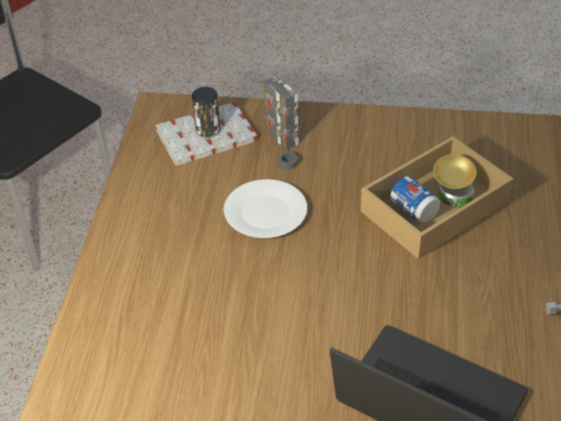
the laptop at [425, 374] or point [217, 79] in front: laptop at [425, 374]
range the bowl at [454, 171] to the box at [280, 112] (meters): 0.45
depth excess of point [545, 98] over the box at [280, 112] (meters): 1.53
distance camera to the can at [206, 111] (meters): 2.39
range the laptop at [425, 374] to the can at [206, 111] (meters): 0.89
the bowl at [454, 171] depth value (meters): 2.30
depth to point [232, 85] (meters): 4.02
